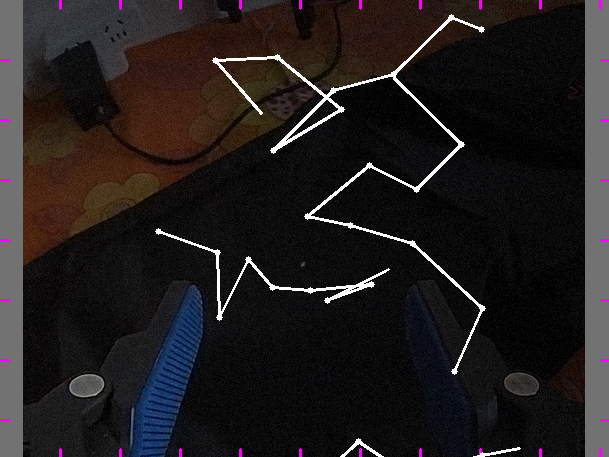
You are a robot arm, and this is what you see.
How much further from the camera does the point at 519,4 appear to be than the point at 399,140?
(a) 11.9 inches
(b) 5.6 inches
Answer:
b
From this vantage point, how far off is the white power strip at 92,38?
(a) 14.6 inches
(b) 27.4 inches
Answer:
a
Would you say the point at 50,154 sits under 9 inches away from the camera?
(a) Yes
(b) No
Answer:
b
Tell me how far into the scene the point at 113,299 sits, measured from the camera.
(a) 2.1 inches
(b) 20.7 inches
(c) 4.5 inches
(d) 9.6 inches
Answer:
d
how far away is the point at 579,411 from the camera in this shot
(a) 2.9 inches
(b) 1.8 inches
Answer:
a
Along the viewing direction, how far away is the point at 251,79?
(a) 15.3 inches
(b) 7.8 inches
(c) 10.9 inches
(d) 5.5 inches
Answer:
a
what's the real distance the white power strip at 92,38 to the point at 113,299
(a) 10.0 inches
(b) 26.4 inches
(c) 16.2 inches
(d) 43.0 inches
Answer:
a
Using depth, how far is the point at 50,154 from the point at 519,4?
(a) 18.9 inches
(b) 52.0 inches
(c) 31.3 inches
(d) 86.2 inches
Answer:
a
